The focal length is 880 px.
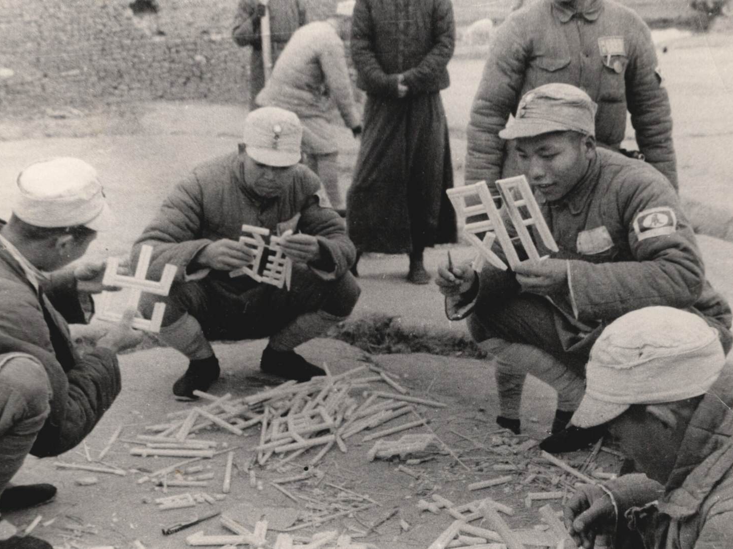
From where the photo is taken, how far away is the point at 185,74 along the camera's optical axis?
10636 mm

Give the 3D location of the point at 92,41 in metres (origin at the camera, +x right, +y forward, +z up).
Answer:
(-2.79, 9.02, 2.38)

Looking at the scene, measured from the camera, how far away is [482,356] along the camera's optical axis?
17.4 ft

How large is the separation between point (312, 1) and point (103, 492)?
603cm

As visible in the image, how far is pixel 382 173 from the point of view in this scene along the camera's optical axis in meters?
6.39

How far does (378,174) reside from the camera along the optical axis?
6.40 meters

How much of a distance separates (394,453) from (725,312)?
5.13ft

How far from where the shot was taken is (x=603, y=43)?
4470 millimetres

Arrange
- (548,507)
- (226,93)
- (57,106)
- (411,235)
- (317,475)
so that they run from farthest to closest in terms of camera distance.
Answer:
(226,93), (57,106), (411,235), (317,475), (548,507)

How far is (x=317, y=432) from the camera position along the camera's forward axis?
4241 millimetres

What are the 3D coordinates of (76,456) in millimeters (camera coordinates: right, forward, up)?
(-1319, 4027, -828)

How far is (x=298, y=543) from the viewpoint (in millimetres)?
3347

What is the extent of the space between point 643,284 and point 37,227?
2323 mm

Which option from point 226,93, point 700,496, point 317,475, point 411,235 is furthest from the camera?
point 226,93

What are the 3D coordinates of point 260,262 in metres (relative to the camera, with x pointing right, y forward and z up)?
(-0.58, 4.80, 0.06)

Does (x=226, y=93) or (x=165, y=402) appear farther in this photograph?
(x=226, y=93)

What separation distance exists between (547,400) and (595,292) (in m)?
1.28

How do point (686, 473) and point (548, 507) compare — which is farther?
point (548, 507)

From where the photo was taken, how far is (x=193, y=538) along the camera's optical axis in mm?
3316

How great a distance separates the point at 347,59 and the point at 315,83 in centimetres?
487

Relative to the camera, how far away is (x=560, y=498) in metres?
3.62

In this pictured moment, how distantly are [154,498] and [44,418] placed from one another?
722 mm

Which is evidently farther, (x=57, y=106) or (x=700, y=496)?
(x=57, y=106)
